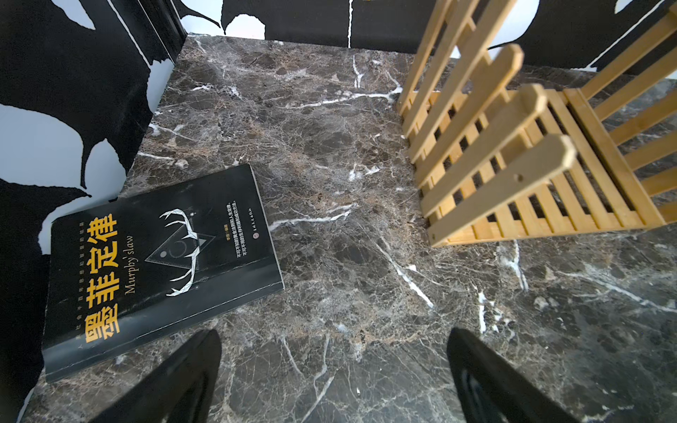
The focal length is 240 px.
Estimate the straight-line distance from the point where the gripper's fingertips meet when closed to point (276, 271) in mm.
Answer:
161

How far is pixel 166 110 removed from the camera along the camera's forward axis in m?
0.335

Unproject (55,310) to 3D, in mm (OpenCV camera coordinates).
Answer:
(-258, 93, 220)

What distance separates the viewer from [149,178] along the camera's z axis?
29.4 cm

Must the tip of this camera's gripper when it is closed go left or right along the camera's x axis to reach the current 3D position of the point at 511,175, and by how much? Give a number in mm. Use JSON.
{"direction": "right", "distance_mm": 125}

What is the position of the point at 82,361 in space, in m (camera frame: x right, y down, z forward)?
(-0.221, 0.131, 0.209)

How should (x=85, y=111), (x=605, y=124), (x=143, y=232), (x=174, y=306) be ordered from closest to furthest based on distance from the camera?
1. (x=174, y=306)
2. (x=143, y=232)
3. (x=85, y=111)
4. (x=605, y=124)

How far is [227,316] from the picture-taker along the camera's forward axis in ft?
0.792

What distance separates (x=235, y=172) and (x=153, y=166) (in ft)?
0.367

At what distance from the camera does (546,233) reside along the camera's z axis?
279mm

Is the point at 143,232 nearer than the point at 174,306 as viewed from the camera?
No

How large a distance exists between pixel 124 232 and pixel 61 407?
5.77 inches

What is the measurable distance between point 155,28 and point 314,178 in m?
0.353

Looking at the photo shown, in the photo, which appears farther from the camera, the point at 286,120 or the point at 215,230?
the point at 286,120

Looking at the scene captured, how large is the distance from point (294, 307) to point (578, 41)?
1.962ft

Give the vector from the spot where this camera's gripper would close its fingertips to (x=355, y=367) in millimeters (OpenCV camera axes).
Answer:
(23, 97, 135)

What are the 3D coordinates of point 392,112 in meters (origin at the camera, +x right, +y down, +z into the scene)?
(0.091, -0.131, 0.359)

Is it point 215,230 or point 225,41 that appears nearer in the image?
point 215,230

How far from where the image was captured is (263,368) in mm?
225

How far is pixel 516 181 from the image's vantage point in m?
0.161

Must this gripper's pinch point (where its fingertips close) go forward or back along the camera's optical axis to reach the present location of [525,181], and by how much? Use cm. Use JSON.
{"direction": "forward", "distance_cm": 6.0}

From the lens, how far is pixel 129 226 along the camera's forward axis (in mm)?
254

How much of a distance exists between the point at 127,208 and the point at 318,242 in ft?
0.700

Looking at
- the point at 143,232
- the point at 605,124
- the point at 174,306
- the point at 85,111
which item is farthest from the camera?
the point at 605,124

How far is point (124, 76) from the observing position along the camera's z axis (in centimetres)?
32.8

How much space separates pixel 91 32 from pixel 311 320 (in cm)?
40.9

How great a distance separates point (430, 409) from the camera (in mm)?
220
